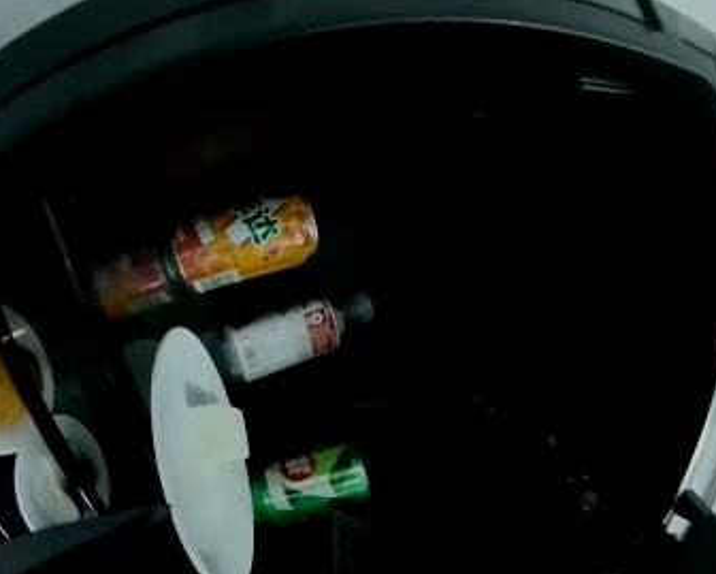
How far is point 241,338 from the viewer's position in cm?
29.7

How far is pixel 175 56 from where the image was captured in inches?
2.60

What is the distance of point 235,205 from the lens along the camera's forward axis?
233 mm

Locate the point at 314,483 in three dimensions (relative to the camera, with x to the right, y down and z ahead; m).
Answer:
(-0.029, 0.168, 0.247)

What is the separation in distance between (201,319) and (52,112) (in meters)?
0.259

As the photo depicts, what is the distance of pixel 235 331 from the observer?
0.980ft

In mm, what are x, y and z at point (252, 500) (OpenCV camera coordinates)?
(-82, 186, 231)

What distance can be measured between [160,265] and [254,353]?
13.2 centimetres

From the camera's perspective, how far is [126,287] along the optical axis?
0.207 meters

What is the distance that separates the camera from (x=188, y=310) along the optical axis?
10.96 inches

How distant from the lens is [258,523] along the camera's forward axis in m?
0.232

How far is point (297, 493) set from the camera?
9.44 inches

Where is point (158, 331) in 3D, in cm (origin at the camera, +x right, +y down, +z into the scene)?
(-18.8, 3.8, 26.6)

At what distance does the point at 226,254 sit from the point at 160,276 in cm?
5.4

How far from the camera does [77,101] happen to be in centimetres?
5.8
